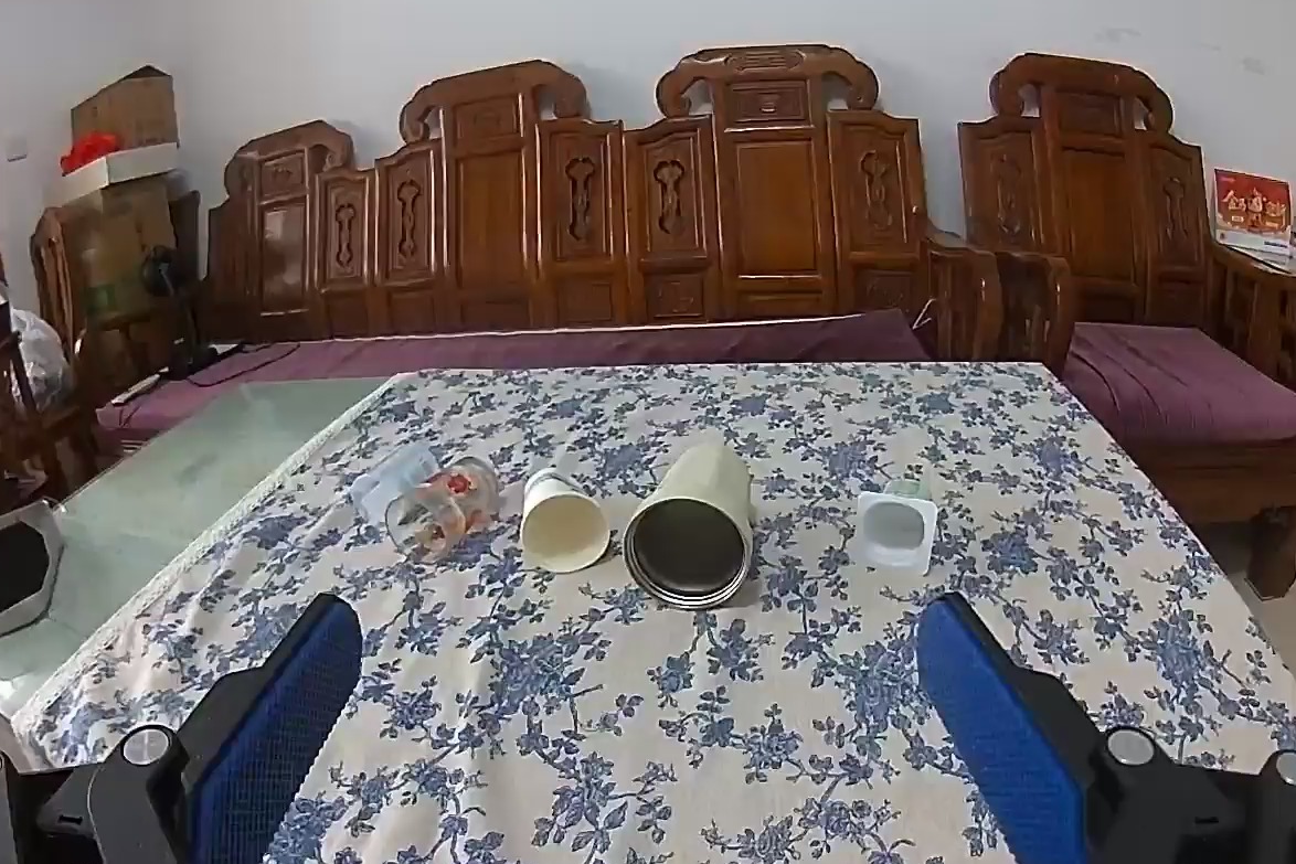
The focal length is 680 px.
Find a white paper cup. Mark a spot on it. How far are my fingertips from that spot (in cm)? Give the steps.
Where the fingertips would meet: at (645, 600), depth: about 12.9 cm
White paper cup: at (562, 523), depth: about 53.0 cm
Ahead = object depth - fingertip depth = 53.0 - 12.9 = 40.1 cm
Right of the fingertips: about -6.2 cm
Down from the fingertips: about 5.1 cm
Total distance = sqrt(ahead^2 + right^2 + down^2) = sqrt(40.1^2 + (-6.2)^2 + 5.1^2) = 40.9 cm
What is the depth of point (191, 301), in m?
1.825
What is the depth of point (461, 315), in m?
1.708
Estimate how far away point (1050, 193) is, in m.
1.327
